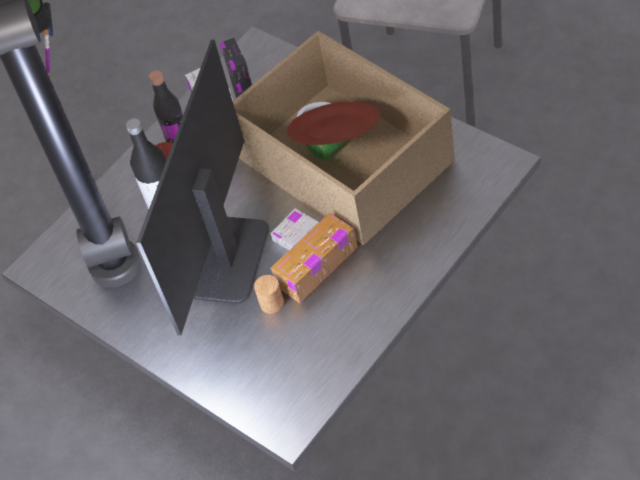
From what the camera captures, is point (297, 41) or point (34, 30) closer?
point (34, 30)

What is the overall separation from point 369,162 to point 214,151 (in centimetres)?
40.1

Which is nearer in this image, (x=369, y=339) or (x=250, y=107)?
(x=369, y=339)

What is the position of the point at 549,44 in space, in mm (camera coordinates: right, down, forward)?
(770, -656, 4132)

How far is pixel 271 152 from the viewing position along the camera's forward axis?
268.7 cm

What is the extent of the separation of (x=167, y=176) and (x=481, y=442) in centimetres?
139.2

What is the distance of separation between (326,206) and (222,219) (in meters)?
0.239

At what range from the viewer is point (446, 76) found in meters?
4.113

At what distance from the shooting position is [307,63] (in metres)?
2.843

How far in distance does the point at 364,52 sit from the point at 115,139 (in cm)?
90.0

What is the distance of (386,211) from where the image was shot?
2.652 meters

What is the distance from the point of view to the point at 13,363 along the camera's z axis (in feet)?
12.062

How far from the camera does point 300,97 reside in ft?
9.488

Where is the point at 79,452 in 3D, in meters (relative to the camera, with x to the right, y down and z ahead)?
(-0.676, 0.598, 3.464)

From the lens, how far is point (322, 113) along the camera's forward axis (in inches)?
108.22

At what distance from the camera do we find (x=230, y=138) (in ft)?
8.713
